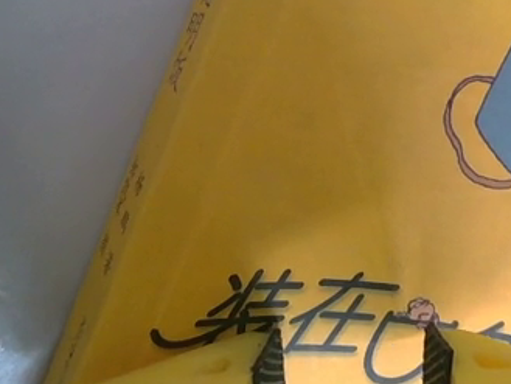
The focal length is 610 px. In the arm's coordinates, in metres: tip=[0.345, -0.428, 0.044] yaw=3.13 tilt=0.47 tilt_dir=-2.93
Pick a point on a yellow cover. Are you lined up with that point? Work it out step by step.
Yellow cover: pixel (356, 39)
Going straight down, the gripper lands at: (353, 355)
Gap right in the image ≈ 0.002 m
Gap up in the image ≈ 0.049 m
Image right, in the arm's axes = (cos(yaw), sin(yaw)) = (cos(3.13), sin(3.13)) = (-1.000, 0.012)
Image up, in the arm's axes = (-sin(yaw), cos(yaw)) = (-0.012, -1.000)
Move = gap right × image right + gap up × image up = 0.002 × (-1.000, 0.012) + 0.049 × (-0.012, -1.000) = (-0.003, -0.049) m
Target = tip + move = (0.345, -0.428) + (-0.003, -0.049) = (0.342, -0.477) m
Distance to move = √((-0.003)² + (-0.049)²) = 0.049 m
Lined up (within 0.02 m)? 0.049 ≥ 0.02, so no
